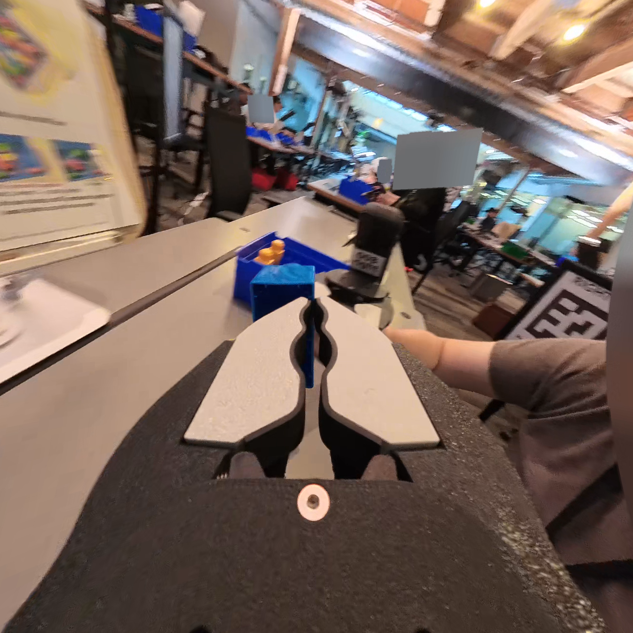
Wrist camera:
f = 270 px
How far back from the lens is point x=198, y=361 in centimeters? Return JSON.
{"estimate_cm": 39.3}
Of point x=547, y=312 and point x=55, y=135, which one is farther from the camera? Return JSON.
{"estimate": "point x=547, y=312"}
What distance is point x=600, y=561 from the camera at in centimeters? Return JSON.
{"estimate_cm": 28.1}
does the camera sit more than 10 cm from point x=23, y=1
Return JSON.
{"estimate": true}
State how much farther from the camera point x=515, y=125 is than point x=168, y=440. I need it in centimeters. Return JSON.
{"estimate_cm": 470.8}
